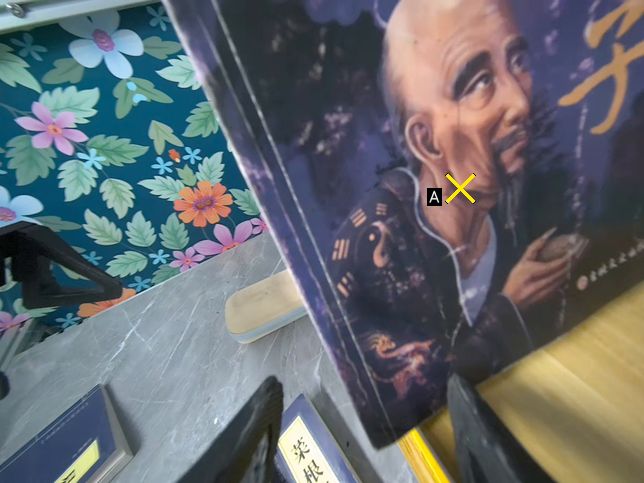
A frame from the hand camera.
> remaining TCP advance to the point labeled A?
about 0.020 meters
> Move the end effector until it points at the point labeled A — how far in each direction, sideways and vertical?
right by 0.032 meters and up by 0.061 meters
